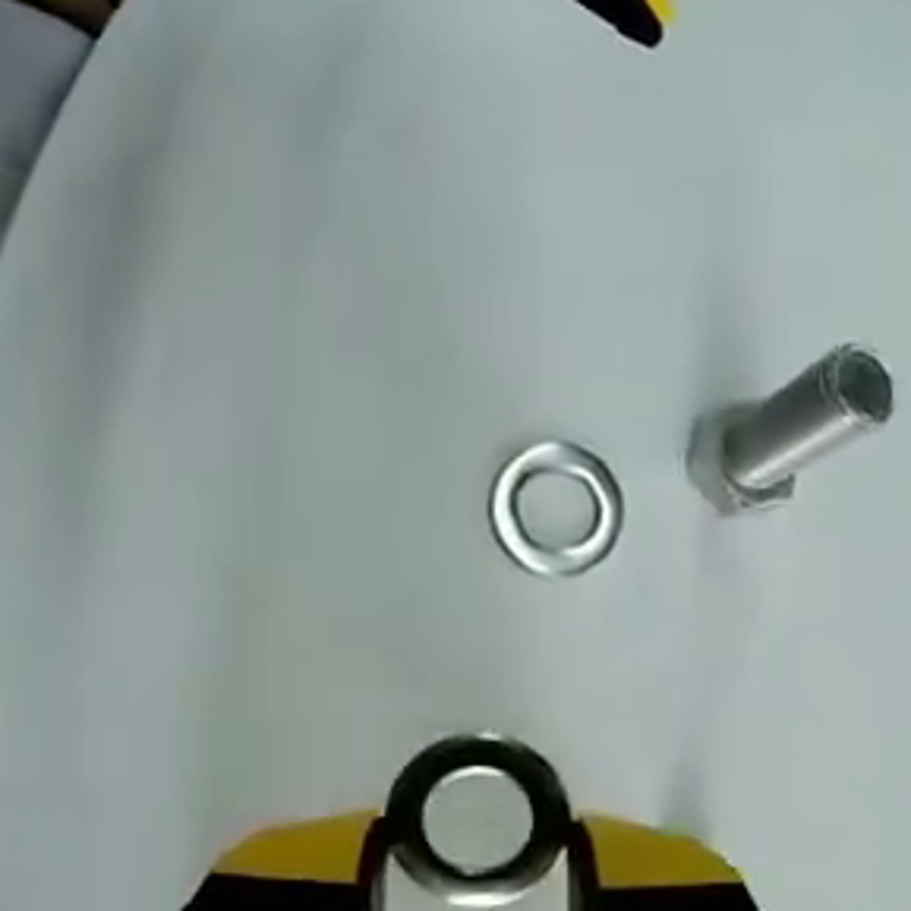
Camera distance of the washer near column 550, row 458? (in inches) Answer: 7.0 in
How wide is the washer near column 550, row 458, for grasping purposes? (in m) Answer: 0.035 m
